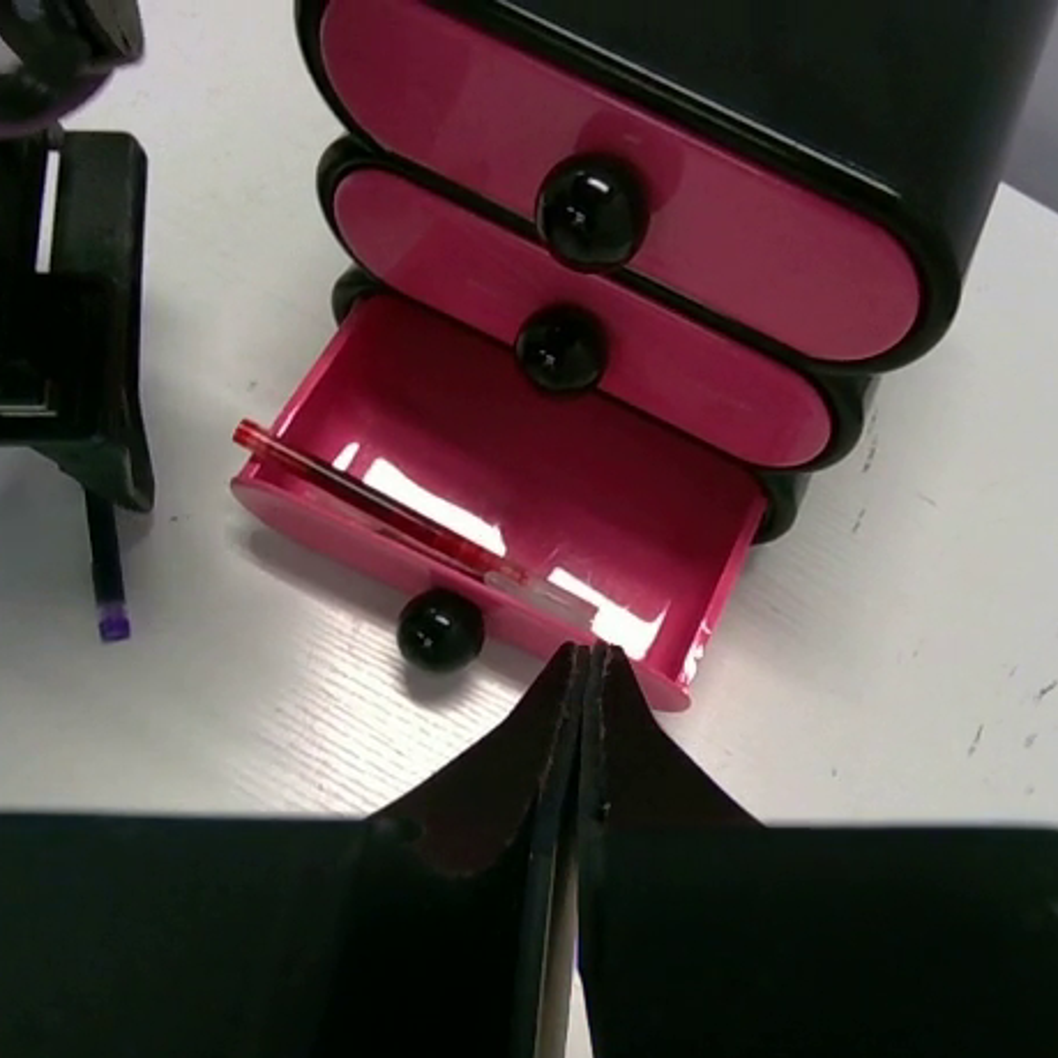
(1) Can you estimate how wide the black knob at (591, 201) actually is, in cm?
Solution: Roughly 2.8 centimetres
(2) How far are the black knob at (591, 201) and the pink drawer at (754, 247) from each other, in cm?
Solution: Roughly 4.6 centimetres
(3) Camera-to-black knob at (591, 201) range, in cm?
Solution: Roughly 23.0 centimetres
